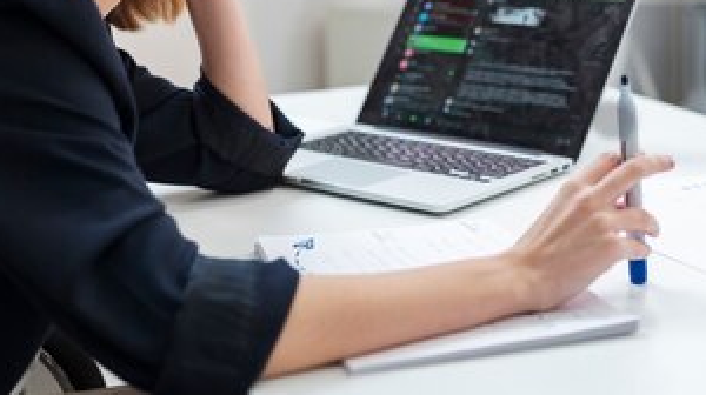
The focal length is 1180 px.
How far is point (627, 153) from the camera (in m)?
1.095
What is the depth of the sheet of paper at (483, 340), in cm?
107.0
